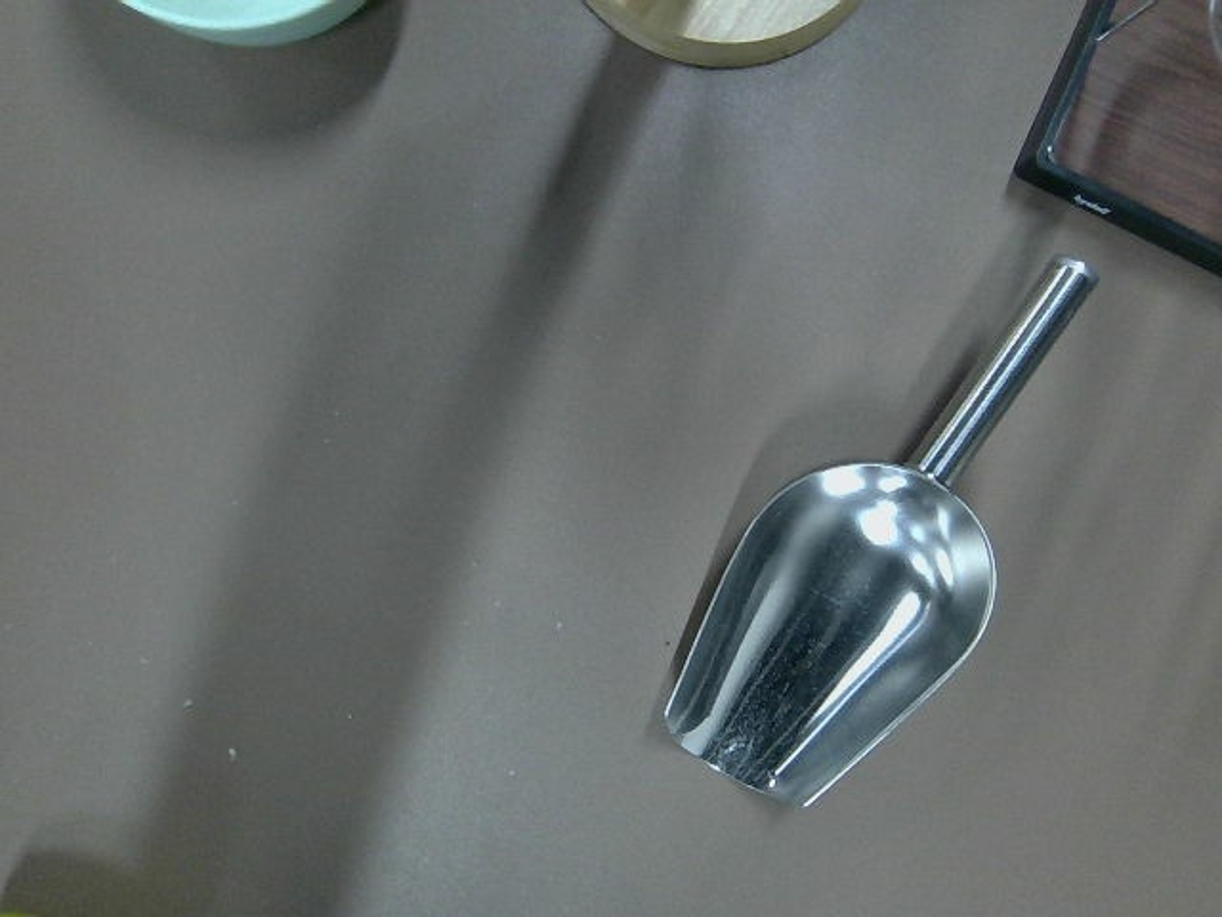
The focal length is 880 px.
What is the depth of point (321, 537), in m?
0.359
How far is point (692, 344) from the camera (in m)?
0.366
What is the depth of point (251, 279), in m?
0.355
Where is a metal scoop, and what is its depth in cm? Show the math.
Position in the image: (854, 591)
Edge pixels: (847, 465), (988, 615)
Span in pixels = sqrt((988 - 847)^2 + (615 - 465)^2) = 206 px
Physical span ≈ 7.9 cm
Distance from the camera = focal length * physical span / span in pixels = 880 * 7.9 / 206 = 33.7 cm
